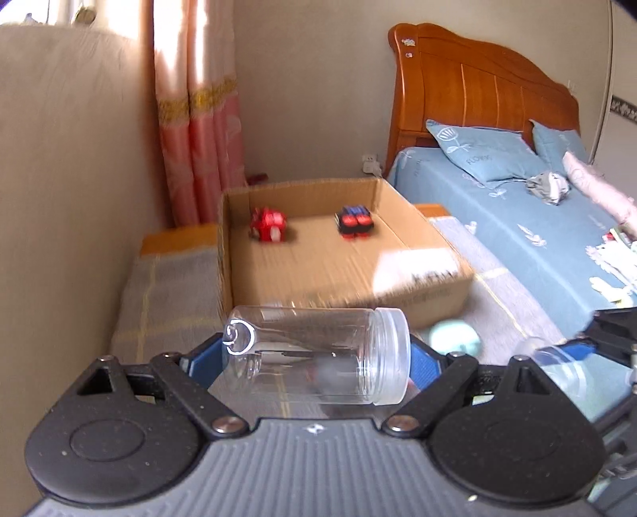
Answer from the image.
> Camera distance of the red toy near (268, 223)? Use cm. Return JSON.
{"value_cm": 39}
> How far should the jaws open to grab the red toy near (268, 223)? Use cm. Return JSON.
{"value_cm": 5}
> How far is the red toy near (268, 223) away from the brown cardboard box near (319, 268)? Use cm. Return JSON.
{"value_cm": 9}
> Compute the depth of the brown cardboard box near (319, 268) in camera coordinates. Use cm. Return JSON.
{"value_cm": 37}
